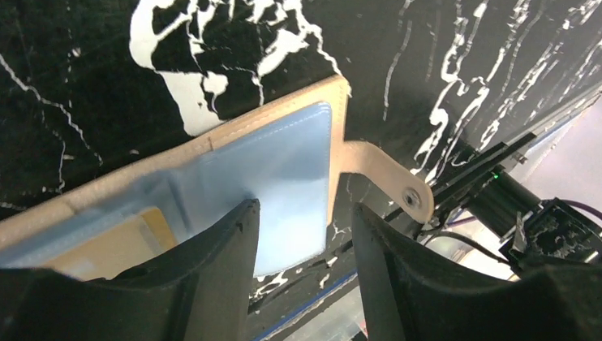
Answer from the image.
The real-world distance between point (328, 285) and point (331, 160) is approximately 21.4 cm.
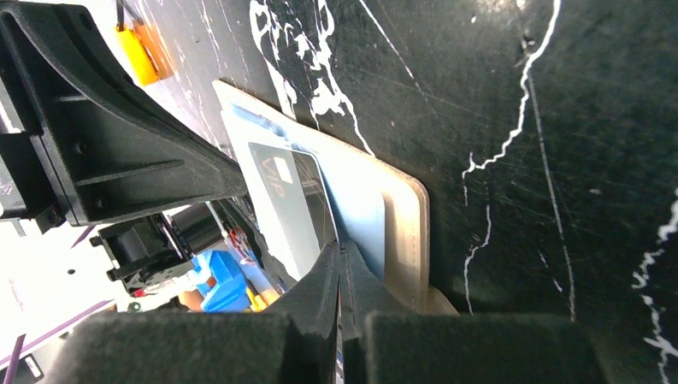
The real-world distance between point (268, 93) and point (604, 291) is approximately 13.1 cm.
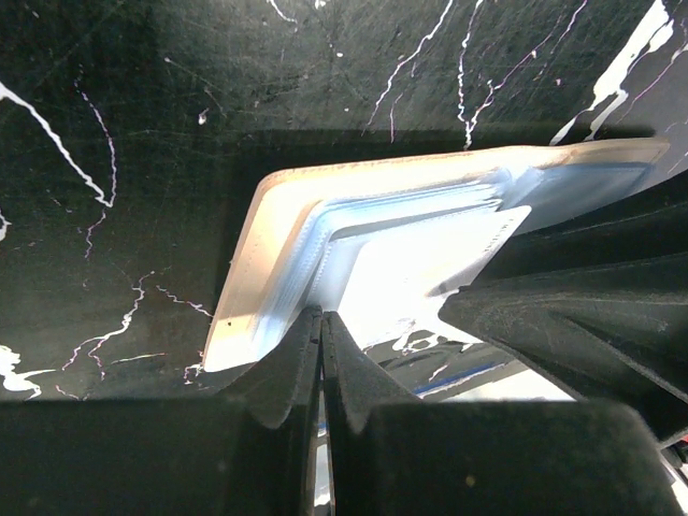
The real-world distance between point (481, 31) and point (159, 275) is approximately 9.3 cm.
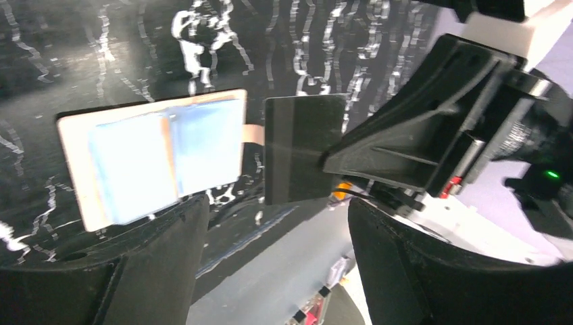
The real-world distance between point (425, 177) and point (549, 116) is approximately 9.6 cm.
